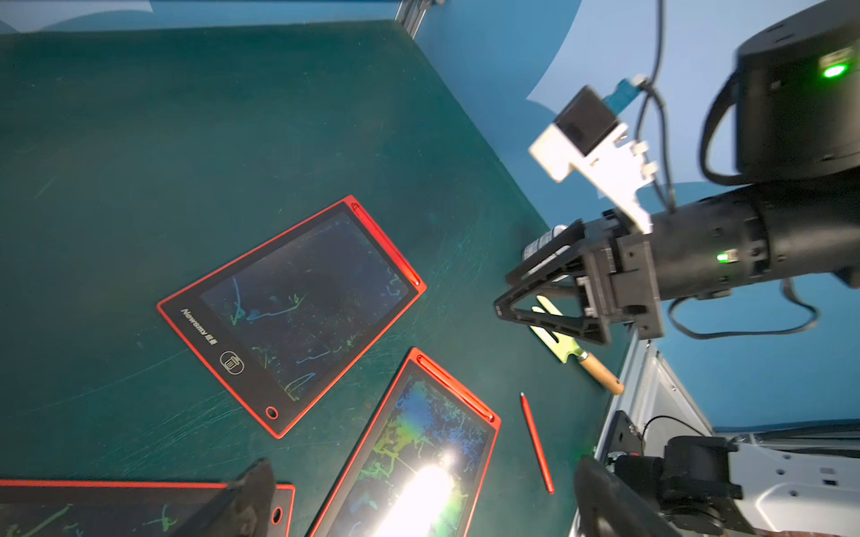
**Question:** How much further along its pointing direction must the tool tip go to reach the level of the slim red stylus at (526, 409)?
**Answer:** Still 221 millimeters.

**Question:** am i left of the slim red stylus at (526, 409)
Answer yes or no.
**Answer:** yes

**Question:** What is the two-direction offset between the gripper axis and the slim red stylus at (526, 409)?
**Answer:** Go 133 millimeters right and 219 millimeters down.

